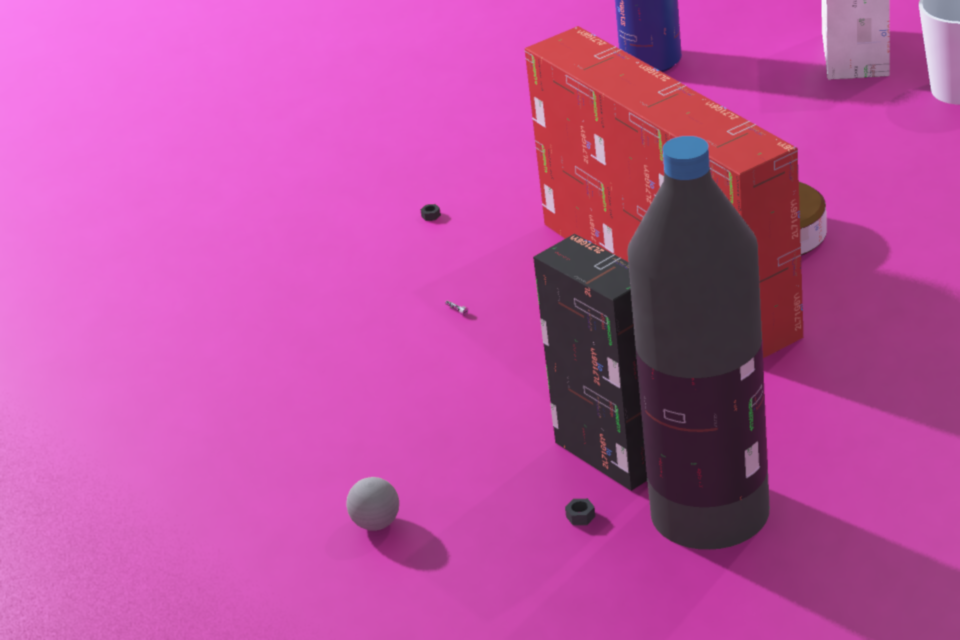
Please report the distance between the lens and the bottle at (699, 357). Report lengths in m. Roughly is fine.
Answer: The camera is 1.4 m from the bottle at (699, 357).
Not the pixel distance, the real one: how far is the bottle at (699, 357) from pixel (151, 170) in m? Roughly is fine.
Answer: Around 0.8 m.
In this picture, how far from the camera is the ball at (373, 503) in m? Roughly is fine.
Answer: 1.5 m or so.
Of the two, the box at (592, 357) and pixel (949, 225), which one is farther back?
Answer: Pixel (949, 225), by depth.
